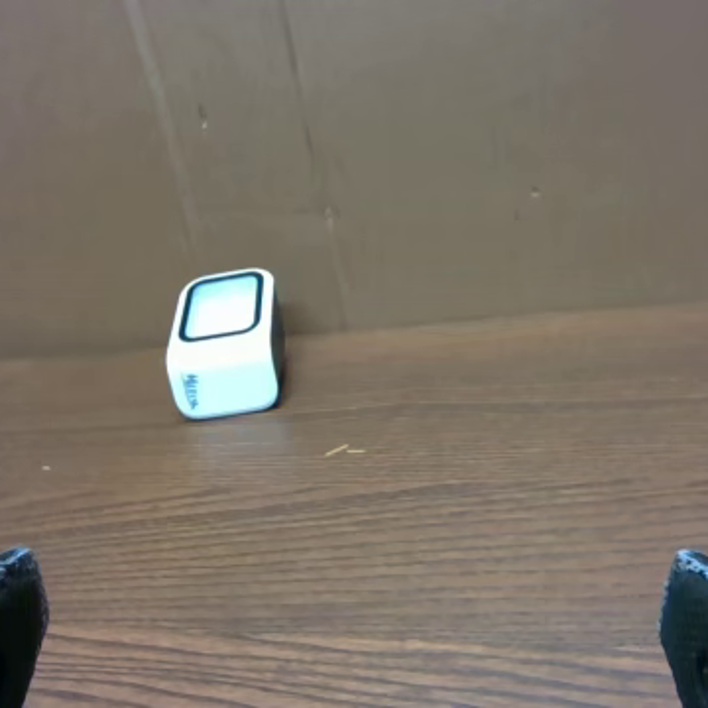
Query: what's the forward distance to the scanner from the fingertips along the gripper's pointing direction
Use a full sentence.
Result: Along where the gripper points, the separation between its tips and the scanner is 0.405 metres.
Query: How far do I shift left or right to line up with the scanner? Use a full sentence.
Result: For the fingers to line up with the scanner, the hand should shift 0.105 metres left.
